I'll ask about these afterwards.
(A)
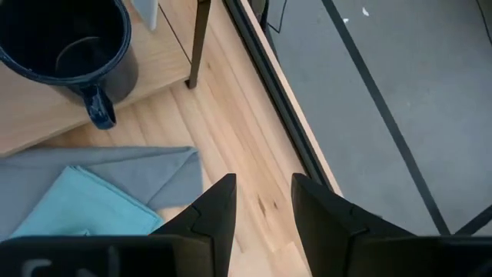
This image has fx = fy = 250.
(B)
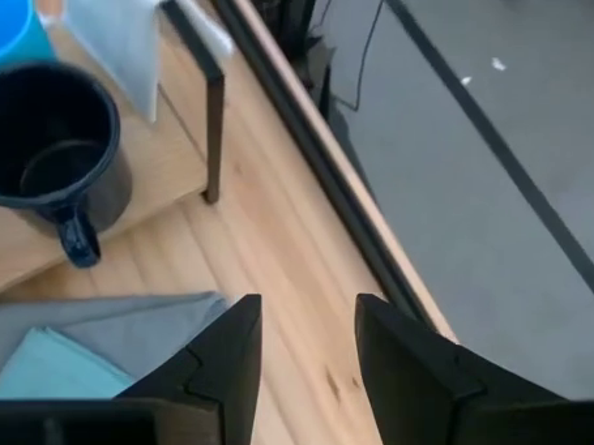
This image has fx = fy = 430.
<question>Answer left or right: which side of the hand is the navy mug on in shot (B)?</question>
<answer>left</answer>
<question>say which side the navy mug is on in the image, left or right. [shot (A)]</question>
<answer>left</answer>
